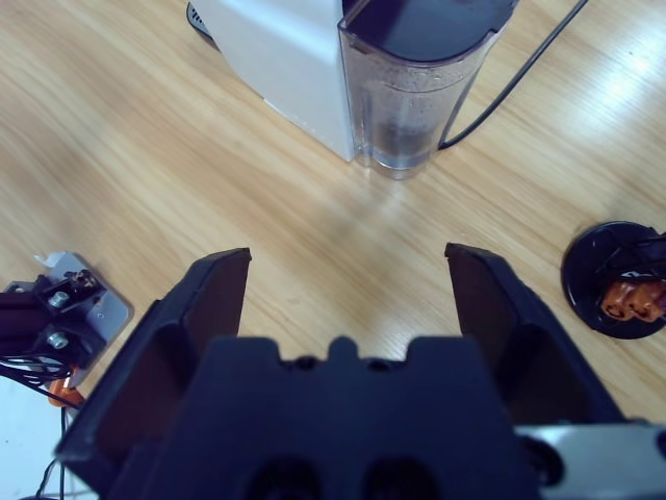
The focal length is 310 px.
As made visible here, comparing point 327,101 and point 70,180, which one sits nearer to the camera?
point 327,101

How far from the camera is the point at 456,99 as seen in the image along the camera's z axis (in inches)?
8.33

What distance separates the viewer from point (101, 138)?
0.366 m

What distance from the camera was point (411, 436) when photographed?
46 millimetres

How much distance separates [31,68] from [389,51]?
51.7 cm

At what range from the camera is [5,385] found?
1.145 ft

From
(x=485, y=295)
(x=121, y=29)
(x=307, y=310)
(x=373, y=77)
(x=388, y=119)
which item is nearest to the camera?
(x=485, y=295)

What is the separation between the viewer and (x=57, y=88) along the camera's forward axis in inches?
14.99

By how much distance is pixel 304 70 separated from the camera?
22.1 cm

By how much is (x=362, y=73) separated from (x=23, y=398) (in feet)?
1.629

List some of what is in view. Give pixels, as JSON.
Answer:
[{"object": "black cable", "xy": [513, 82]}, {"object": "water tank", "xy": [417, 83]}]

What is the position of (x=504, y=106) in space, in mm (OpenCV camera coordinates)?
(171, -167, 324)

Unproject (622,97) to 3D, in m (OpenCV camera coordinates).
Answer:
(0.294, -0.175, 0.313)

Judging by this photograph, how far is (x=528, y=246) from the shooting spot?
307 mm

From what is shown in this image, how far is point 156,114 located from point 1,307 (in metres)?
0.252

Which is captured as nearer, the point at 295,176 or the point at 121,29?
the point at 295,176

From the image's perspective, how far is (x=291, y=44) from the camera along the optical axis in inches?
7.96

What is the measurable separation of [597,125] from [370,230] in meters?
0.257
